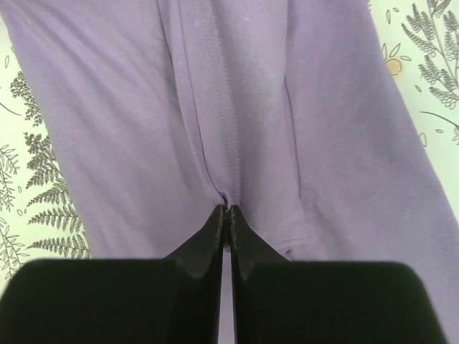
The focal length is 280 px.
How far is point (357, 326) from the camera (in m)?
0.029
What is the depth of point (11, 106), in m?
0.205
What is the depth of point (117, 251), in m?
0.194
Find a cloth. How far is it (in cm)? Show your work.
Position in the image: (183, 107)
Edge pixels: (62, 171), (433, 171)
Apparent size = 433 - 62 = 371 px
Actual size ≈ 25.0 cm
Distance from the camera = focal length × actual size / apparent size = 280 × 25.0 / 371 = 18.9 cm
